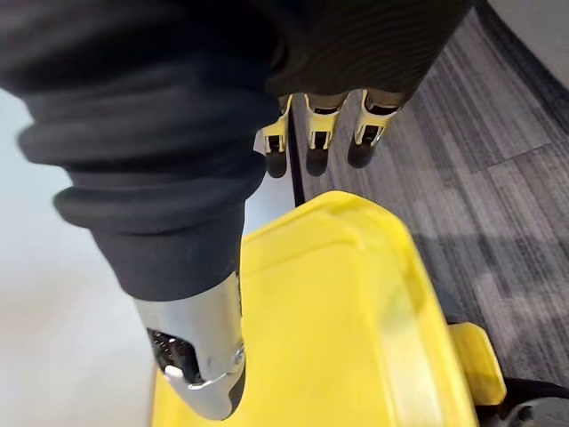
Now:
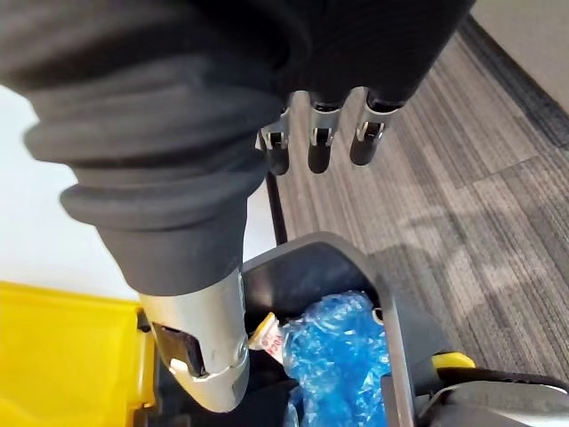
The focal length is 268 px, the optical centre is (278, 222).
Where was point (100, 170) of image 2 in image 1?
on the gripper
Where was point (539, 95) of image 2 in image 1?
[555, 87]
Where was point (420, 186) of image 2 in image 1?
[437, 171]
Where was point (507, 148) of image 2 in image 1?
[522, 136]
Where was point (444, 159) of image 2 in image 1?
[462, 146]
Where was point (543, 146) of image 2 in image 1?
[556, 134]
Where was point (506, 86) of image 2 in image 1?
[525, 79]
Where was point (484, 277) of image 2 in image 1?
[491, 254]
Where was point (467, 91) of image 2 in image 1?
[488, 83]
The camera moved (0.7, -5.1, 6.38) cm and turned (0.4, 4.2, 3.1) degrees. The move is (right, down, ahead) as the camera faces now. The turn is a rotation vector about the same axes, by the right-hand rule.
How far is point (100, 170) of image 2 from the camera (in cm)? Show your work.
Match in image 1: it moves with the camera, so can't triangulate
Depth ≈ 4.7 cm
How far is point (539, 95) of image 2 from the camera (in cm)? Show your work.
Match in image 1: (555, 87)
Lens distortion: too large to triangulate
Depth ≈ 46.9 cm
